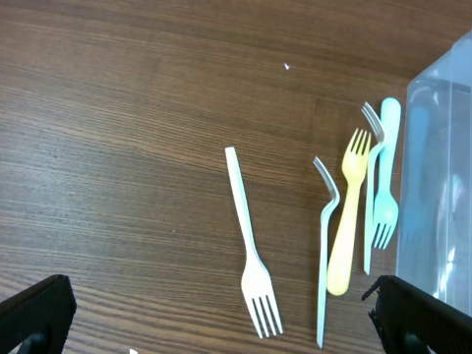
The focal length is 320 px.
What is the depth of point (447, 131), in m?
0.279
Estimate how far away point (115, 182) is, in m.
0.285
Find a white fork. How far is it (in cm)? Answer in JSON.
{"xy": [258, 290], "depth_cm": 27.7}
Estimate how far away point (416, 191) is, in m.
0.321
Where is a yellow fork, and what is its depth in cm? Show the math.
Pixel: (356, 155)
Edges: (335, 294), (360, 129)
Size in pixels = √((360 - 335)² + (294 - 129)²) = 167 px
Real size ≈ 16.6 cm
Depth = focal length · real size / size in pixels = 320 · 16.6 / 167 = 31.8 cm
